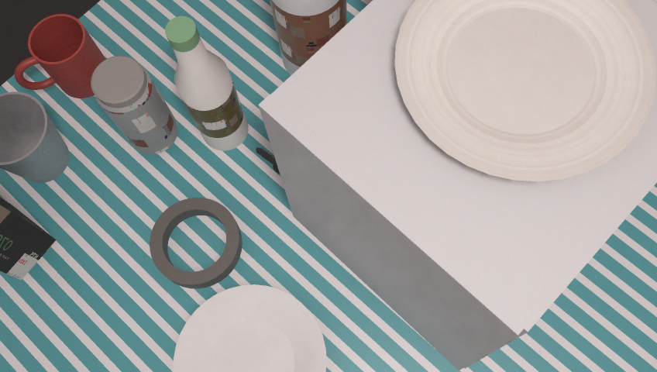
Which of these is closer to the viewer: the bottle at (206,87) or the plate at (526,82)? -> plate
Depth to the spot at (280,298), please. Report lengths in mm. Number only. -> 776
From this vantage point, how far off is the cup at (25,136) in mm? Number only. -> 859
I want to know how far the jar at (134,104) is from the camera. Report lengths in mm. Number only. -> 744
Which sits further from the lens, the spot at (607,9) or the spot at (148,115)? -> spot at (148,115)
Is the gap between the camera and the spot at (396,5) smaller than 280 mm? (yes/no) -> No
